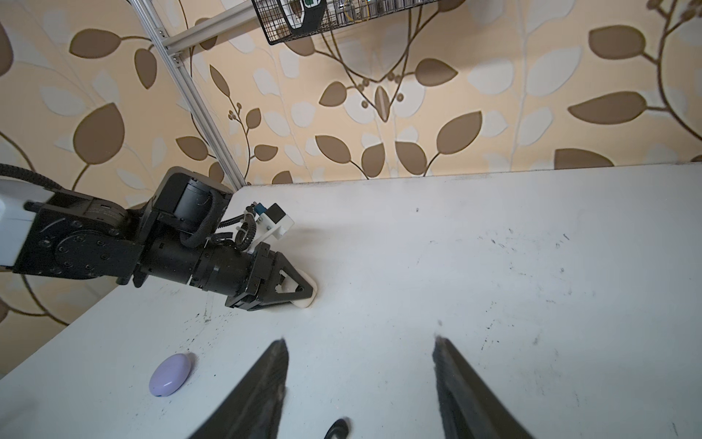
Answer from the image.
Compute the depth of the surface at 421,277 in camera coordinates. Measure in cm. ~37.9 centimeters
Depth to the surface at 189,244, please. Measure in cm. ~27.7 centimeters
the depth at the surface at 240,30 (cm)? ~61.5 centimeters
